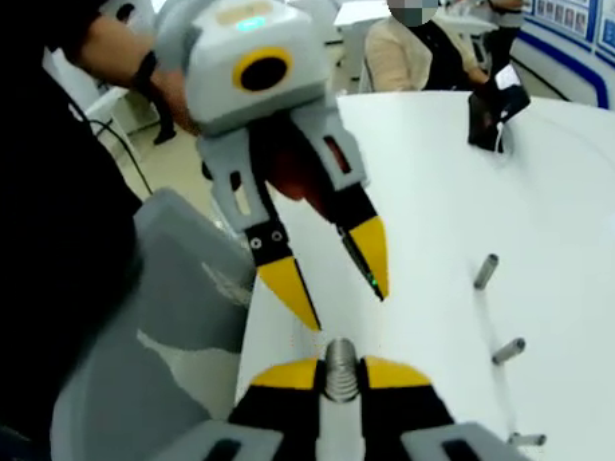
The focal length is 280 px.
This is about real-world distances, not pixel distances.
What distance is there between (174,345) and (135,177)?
2648mm

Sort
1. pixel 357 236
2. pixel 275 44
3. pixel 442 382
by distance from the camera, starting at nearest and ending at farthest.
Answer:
pixel 275 44
pixel 357 236
pixel 442 382

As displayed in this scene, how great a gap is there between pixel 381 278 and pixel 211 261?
24.4 cm

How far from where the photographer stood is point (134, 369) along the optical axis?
223 mm

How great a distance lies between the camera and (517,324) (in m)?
0.232

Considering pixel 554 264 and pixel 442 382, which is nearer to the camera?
pixel 442 382

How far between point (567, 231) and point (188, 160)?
2.468 meters

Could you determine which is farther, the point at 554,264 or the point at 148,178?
the point at 148,178

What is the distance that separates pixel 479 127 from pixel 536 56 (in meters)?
3.308

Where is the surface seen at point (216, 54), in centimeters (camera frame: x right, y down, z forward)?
(-3.9, -7.0, 9.3)

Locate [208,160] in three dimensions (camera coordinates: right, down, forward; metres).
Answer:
(-0.057, -0.039, 0.150)

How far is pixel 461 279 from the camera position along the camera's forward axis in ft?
0.940

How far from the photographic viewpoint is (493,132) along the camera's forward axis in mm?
391

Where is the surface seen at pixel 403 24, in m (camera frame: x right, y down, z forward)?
(0.322, -0.745, 0.770)

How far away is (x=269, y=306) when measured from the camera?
325 mm

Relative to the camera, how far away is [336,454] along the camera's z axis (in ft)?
0.665

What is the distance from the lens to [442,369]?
0.760 ft

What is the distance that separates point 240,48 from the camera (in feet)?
0.309

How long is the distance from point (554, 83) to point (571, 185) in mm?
3011

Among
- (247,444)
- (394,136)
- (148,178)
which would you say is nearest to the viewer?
(247,444)

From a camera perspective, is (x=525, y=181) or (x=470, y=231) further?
(x=525, y=181)

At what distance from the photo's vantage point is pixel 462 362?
0.752 ft

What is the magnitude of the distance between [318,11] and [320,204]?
4473mm
